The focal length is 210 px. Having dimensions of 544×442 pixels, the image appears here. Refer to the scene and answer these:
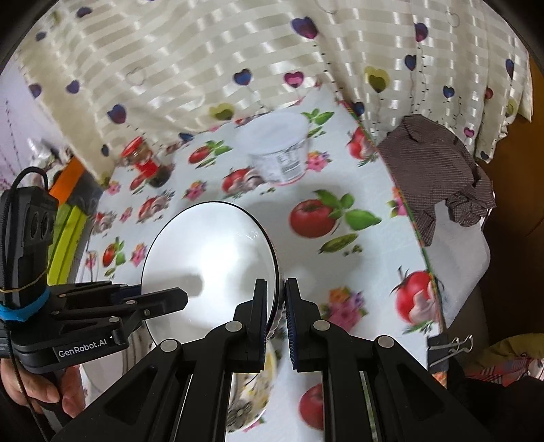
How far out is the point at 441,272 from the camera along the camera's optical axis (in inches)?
15.35

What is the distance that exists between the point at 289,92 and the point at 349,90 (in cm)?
15.3

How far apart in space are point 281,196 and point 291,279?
0.235m

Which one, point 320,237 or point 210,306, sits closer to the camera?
point 210,306

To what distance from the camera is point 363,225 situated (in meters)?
0.268

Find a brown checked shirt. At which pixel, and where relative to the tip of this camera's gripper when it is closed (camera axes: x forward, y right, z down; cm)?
(432, 177), offset (27.2, 40.5, -17.2)

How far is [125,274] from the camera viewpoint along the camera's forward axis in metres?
0.359

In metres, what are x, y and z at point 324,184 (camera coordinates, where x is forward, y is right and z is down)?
(0.324, 0.085, -0.074)

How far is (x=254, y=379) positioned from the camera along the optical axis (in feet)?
0.653

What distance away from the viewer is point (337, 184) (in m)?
0.317

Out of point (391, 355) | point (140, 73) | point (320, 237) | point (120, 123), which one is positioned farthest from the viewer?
point (120, 123)

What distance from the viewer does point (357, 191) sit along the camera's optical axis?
295 millimetres

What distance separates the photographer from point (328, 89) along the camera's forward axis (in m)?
0.375

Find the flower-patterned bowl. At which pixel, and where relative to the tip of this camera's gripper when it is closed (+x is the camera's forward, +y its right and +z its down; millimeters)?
[252, 401], offset (47, -23, 155)

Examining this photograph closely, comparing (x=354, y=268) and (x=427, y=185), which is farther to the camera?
(x=427, y=185)

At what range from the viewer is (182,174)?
0.467 m

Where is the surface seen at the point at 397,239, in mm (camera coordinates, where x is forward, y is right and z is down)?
(238, 165, 12)

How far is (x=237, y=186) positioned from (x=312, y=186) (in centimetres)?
14.0

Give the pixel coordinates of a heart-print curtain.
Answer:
[238,51]

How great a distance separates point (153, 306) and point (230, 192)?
0.917 ft
